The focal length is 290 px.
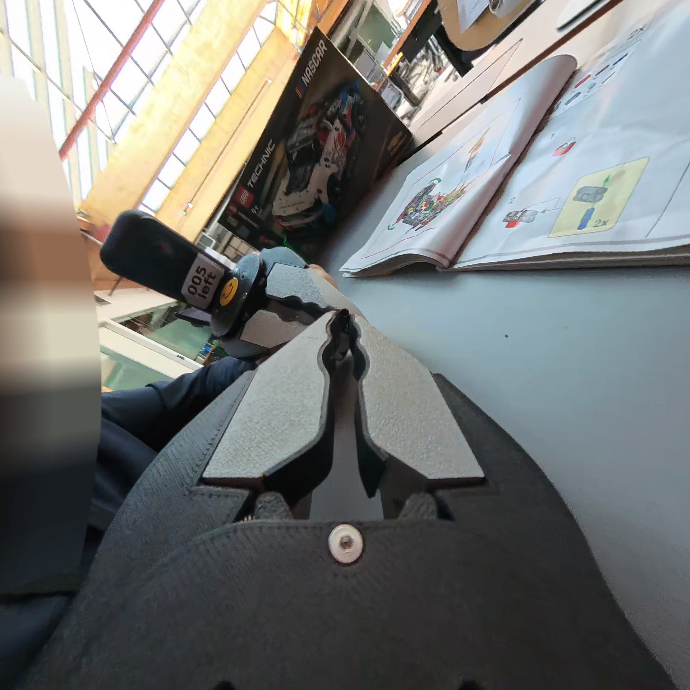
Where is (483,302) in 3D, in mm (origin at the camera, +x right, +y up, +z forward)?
(88, 27, 184)

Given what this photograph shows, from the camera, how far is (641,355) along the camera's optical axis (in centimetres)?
10.4

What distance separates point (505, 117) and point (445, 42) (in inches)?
94.36

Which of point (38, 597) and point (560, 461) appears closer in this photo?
point (560, 461)

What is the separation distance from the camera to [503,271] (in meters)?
0.184

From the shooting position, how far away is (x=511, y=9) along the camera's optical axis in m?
0.262

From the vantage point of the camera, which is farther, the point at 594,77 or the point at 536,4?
the point at 536,4

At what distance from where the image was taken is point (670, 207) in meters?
0.113

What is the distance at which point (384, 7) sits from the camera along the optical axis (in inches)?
187.79

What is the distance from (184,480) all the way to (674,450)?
5.28 inches

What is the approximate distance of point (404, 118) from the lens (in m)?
4.336

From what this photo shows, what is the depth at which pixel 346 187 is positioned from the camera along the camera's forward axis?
0.711 m

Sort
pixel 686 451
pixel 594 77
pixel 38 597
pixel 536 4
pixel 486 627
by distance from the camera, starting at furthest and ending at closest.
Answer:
1. pixel 536 4
2. pixel 38 597
3. pixel 594 77
4. pixel 686 451
5. pixel 486 627

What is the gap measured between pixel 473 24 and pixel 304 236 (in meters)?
0.553

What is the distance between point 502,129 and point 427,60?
5.937 metres

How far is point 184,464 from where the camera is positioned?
0.219 feet

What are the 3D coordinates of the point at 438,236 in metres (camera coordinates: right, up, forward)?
(0.076, 0.088, 0.234)
